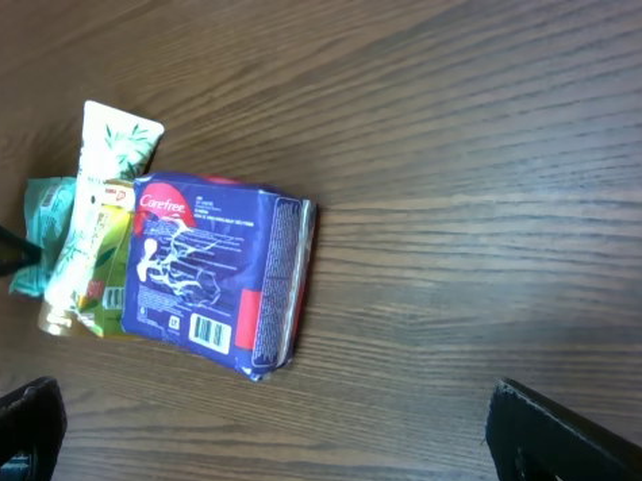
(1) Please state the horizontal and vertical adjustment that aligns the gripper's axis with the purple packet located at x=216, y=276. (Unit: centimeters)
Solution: left 4 centimeters; down 7 centimeters
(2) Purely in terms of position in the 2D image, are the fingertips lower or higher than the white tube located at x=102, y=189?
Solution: lower
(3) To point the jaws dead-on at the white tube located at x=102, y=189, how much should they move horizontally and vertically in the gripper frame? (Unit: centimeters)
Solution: left 15 centimeters; down 4 centimeters
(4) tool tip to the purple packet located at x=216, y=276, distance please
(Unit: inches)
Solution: approximately 8 inches
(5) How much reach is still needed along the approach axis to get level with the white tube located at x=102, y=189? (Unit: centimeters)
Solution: approximately 29 centimeters
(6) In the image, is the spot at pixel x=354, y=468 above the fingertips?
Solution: no
